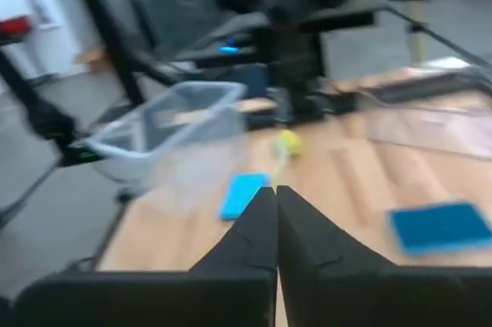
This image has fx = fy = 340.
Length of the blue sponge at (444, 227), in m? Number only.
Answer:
0.103
